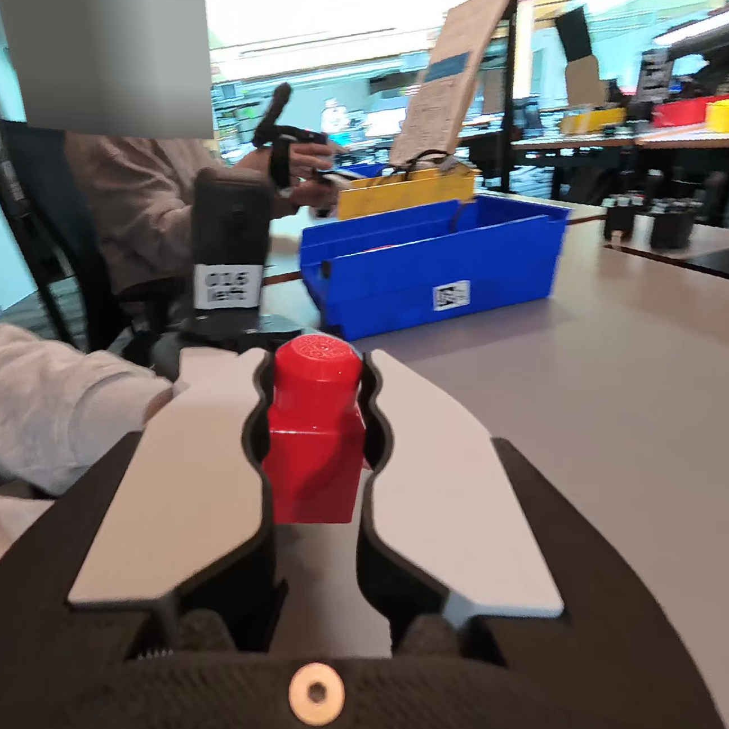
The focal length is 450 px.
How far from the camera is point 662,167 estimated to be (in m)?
2.180

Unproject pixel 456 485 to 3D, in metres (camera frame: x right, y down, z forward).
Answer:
(0.016, 0.023, 0.085)

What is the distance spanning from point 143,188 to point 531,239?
786 mm

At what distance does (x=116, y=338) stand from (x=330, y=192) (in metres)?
0.727

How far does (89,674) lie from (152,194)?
3.428 feet

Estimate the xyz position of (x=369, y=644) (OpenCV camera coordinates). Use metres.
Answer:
(0.001, 0.134, 0.214)

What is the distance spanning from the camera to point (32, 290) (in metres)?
4.318

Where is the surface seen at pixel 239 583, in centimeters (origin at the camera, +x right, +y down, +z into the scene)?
(-2.0, 3.4, 6.8)

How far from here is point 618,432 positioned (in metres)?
0.343

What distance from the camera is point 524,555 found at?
73 millimetres

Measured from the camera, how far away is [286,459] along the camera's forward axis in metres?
0.132

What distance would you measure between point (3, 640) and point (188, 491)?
32 millimetres

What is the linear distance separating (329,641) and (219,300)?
0.652 feet

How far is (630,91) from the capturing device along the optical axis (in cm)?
363.6

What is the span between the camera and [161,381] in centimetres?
31.3

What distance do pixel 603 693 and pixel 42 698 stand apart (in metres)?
0.067

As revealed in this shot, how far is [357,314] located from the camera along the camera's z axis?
0.517m

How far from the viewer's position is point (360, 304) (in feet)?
1.679
